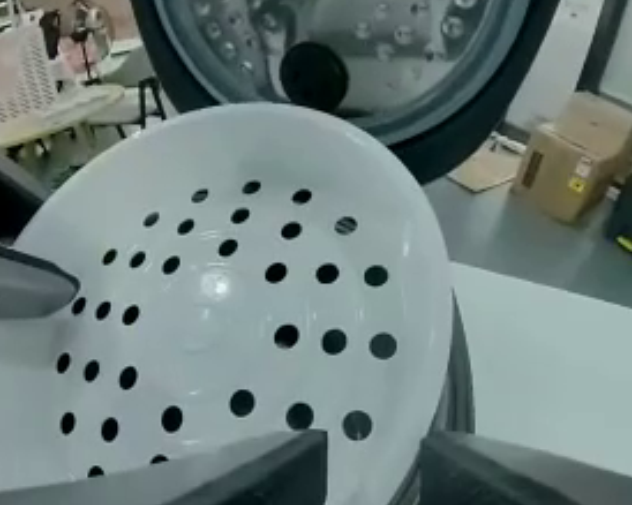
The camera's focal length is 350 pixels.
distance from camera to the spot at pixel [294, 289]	15 cm.
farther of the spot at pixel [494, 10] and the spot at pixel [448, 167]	The spot at pixel [448, 167].
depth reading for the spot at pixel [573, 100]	180 cm.
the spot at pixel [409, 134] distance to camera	20 cm.
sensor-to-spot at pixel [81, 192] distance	18 cm.
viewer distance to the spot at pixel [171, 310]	17 cm.
